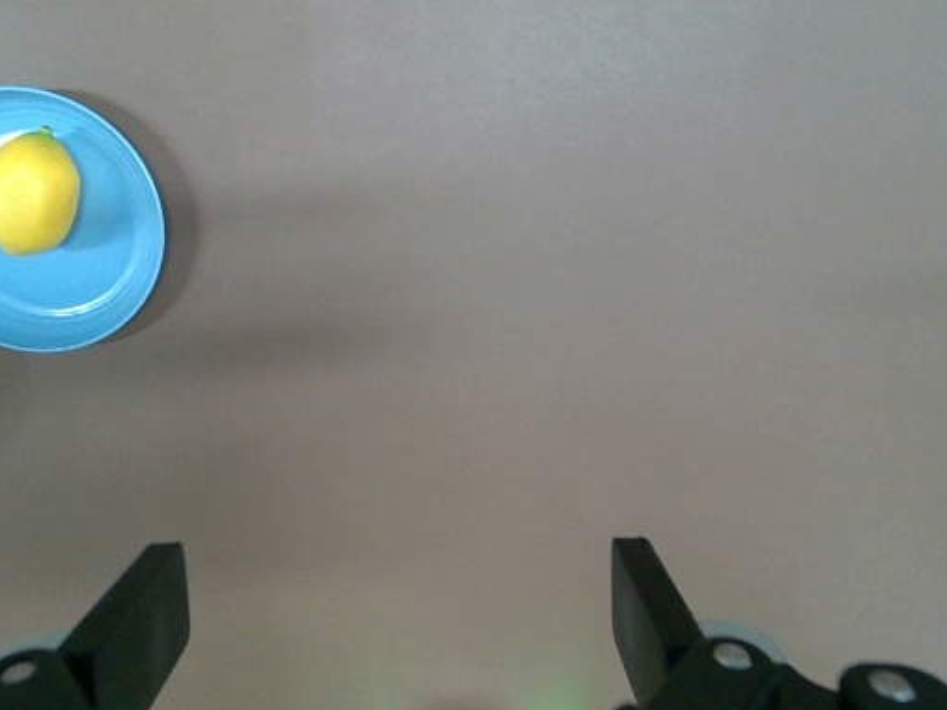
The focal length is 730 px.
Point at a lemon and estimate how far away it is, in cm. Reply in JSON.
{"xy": [27, 191], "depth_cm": 48.9}
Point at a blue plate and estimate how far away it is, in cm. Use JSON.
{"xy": [53, 301], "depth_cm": 55.9}
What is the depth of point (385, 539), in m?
0.634
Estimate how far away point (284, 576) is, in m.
0.638
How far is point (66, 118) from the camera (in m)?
0.526
